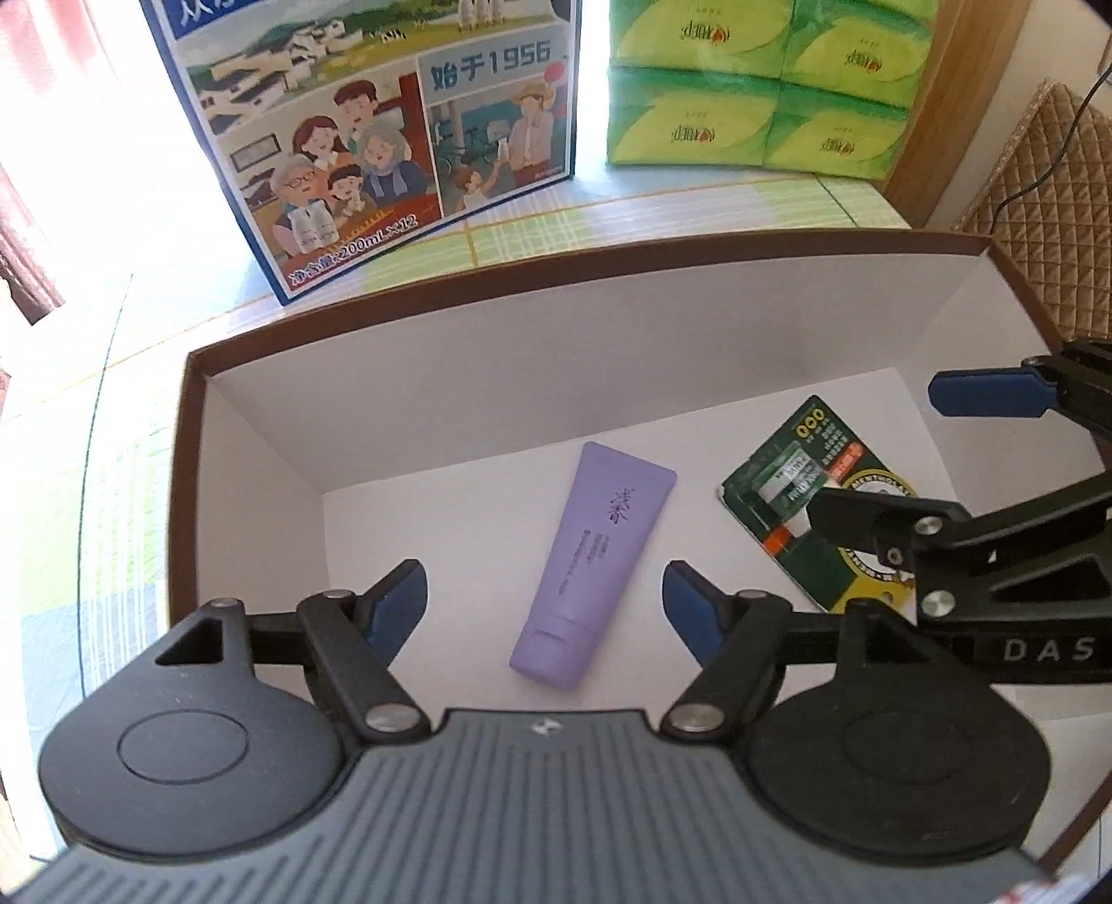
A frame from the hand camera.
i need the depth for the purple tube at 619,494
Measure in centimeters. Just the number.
22.6
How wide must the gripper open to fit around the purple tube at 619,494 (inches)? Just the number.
1.3
